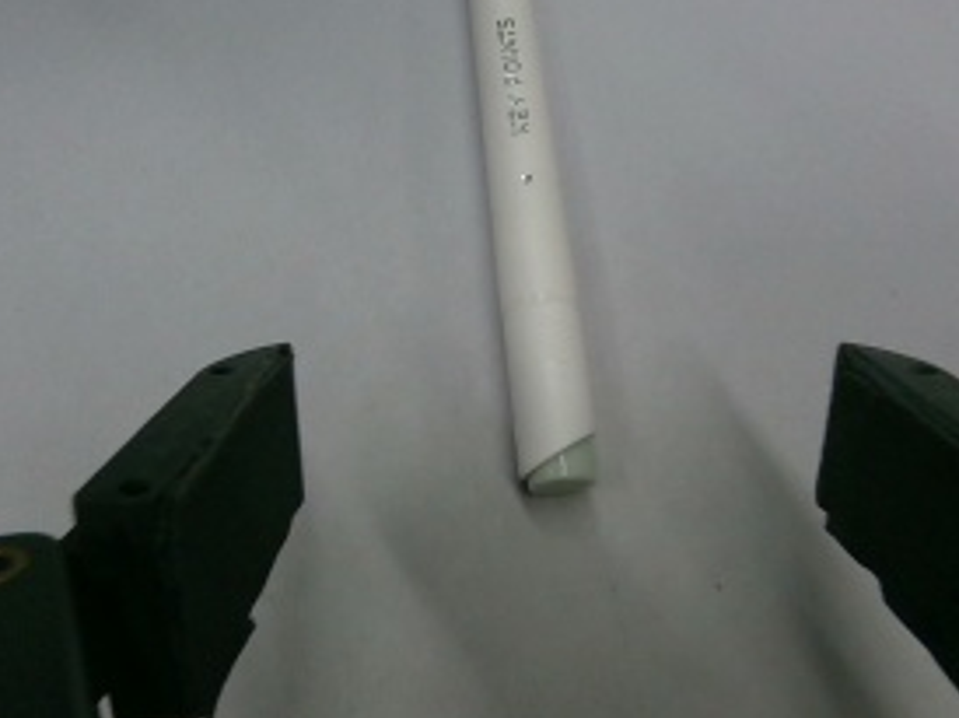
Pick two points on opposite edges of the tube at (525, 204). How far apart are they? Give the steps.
Real span ~ 1.2 cm
Endpoints: (490, 209), (560, 201)
Apparent span = sqrt((560 - 490)**2 + (209 - 201)**2) = 70 px
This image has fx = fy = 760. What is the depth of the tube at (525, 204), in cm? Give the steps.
Distance from the camera = focal length * real span / apparent span = 760 * 1.2 / 70 = 13.0 cm
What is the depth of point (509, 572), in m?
0.115
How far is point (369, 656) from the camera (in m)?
0.110
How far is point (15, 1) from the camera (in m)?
0.172
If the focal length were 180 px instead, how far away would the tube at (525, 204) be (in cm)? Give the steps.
Distance from the camera = focal length * real span / apparent span = 180 * 1.2 / 70 = 3.1 cm
